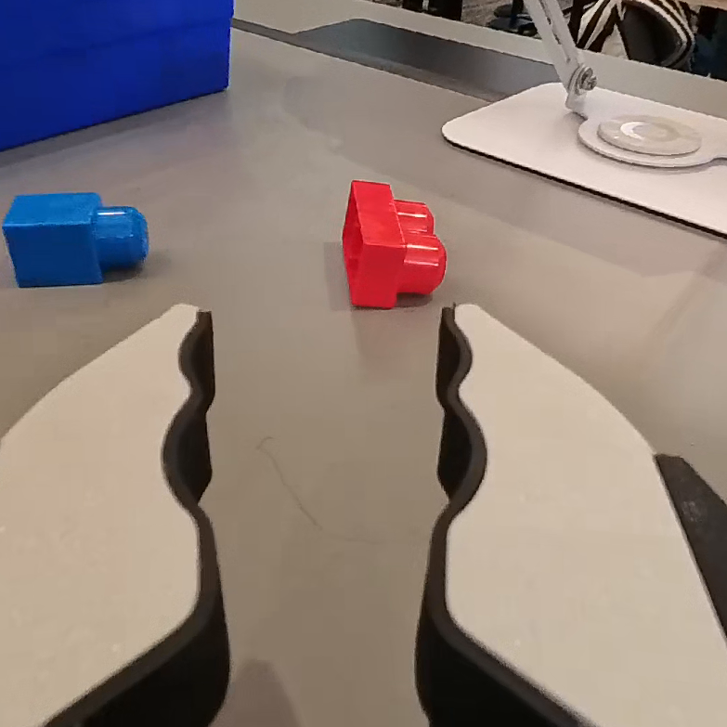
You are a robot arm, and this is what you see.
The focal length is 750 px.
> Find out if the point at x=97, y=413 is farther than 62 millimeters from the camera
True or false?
true
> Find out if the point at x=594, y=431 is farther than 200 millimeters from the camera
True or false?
false
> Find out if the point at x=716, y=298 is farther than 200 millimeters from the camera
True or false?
true
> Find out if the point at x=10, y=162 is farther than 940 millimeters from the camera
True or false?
false
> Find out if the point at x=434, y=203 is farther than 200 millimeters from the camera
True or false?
true
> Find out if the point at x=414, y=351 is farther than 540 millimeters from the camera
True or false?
false
